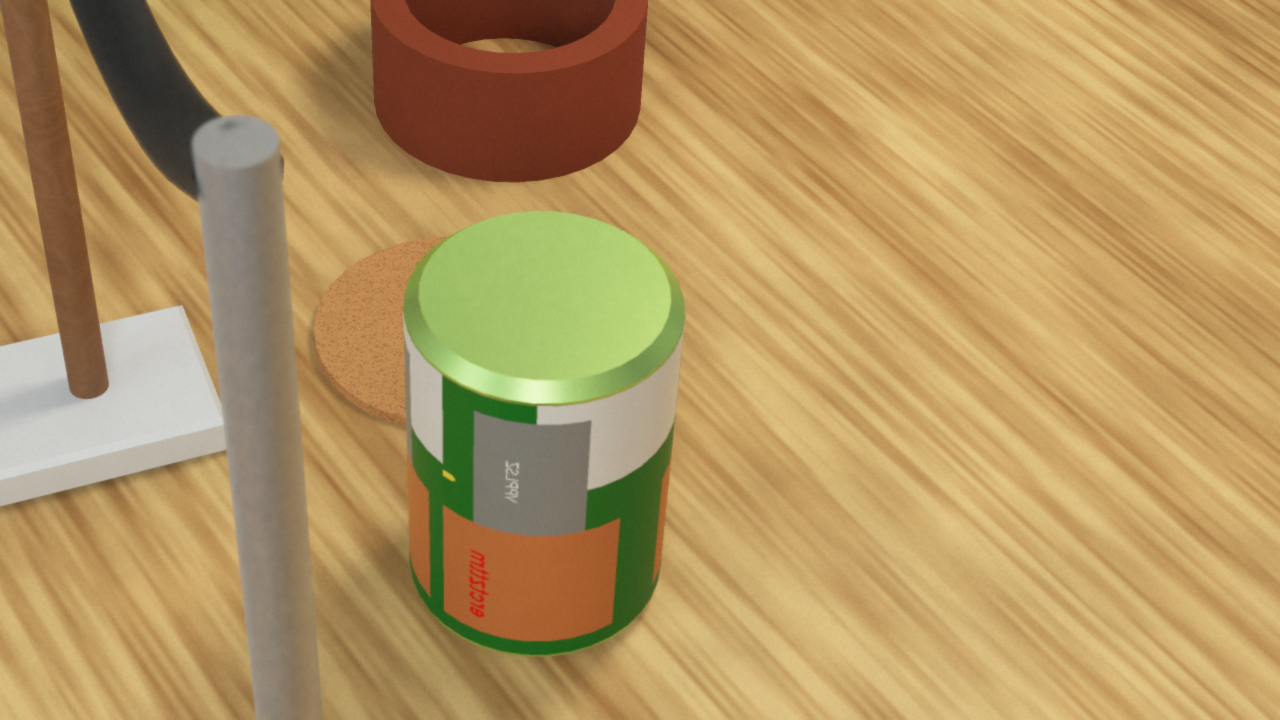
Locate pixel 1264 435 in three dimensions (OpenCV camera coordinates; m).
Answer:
(0.203, 0.024, 0.692)

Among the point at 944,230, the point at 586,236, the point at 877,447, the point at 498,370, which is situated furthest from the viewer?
the point at 944,230

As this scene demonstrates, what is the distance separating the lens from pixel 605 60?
74.3cm

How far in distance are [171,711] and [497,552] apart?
0.102m

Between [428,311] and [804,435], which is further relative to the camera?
[804,435]

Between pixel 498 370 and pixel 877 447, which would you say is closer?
pixel 498 370

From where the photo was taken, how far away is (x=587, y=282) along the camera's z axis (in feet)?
1.842

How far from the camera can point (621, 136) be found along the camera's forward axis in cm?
77.8

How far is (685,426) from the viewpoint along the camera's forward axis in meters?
0.679

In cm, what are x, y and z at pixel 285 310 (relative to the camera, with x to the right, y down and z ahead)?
(-5.4, -0.7, 32.3)

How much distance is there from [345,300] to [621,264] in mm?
168

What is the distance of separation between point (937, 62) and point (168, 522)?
360mm

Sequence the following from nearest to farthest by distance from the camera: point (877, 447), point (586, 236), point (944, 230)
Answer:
point (586, 236)
point (877, 447)
point (944, 230)

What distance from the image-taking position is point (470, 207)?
29.57 inches

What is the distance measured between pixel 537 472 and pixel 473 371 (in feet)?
0.111

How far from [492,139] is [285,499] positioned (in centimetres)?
41.2

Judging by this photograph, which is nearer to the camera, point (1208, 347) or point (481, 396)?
point (481, 396)

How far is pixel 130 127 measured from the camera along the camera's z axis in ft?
1.179

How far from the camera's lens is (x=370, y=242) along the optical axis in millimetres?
734

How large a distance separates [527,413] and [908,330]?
21.8cm

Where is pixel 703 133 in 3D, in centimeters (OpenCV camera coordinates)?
(2.3, -8.4, 78.9)

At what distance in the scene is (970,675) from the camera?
61.4cm

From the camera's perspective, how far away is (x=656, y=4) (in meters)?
0.847
